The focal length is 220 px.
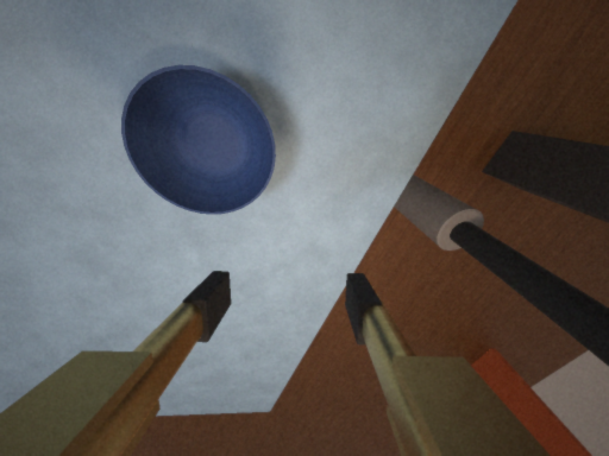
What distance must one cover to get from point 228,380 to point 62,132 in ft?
1.988

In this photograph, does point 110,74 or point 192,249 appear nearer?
point 110,74

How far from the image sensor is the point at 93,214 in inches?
12.10

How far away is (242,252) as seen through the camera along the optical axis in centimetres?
38.0

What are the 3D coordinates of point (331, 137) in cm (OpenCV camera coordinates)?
(3.6, -12.4, 30.5)

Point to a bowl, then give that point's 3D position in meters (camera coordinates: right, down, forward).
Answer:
(198, 139), at (-0.132, -0.110, 0.277)

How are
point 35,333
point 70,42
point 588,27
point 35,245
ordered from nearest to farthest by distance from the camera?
point 70,42 < point 35,245 < point 35,333 < point 588,27

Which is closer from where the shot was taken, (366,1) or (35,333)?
(366,1)

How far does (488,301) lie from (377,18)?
89.27 inches

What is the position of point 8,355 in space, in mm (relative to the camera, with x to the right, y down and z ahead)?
(-547, 237, 415)

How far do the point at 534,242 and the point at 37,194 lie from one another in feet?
7.504

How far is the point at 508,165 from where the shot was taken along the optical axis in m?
1.048

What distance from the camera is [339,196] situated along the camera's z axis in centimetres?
35.5

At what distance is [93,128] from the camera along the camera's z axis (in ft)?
0.845

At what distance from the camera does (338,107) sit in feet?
0.944

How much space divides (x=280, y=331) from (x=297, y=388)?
2.003 metres

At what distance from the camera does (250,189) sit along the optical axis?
0.287m

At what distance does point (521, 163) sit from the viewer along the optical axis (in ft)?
3.283
